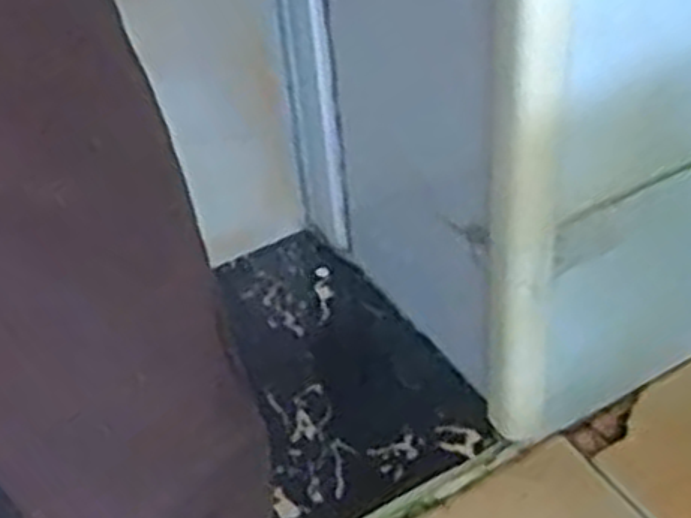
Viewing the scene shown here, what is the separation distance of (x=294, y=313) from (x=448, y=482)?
0.638 feet

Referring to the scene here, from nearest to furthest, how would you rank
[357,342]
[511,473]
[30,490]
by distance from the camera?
1. [30,490]
2. [511,473]
3. [357,342]

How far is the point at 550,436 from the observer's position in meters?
0.76

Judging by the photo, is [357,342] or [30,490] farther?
[357,342]

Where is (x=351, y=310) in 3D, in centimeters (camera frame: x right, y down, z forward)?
(0.5, 4.1, 84.0)

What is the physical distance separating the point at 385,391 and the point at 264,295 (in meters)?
0.14

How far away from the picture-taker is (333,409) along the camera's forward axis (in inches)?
30.00

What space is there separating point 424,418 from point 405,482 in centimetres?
5.3

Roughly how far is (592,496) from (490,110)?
0.941ft

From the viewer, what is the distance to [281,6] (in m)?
0.79

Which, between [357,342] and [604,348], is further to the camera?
[357,342]

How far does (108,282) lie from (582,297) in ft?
1.17

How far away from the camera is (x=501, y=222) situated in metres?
0.61

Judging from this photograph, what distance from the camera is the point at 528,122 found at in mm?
561

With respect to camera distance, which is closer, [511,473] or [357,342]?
[511,473]

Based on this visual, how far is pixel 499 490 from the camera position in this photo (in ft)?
2.34

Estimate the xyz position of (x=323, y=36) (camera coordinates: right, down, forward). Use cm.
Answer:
(-1.5, -15.4, 75.3)

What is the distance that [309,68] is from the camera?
30.95 inches

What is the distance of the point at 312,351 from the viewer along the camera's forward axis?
0.81 metres

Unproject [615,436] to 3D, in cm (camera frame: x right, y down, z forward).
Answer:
(19.1, 12.6, 75.6)

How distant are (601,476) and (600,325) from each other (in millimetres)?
104

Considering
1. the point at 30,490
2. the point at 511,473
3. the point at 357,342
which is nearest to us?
the point at 30,490

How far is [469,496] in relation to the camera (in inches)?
27.93
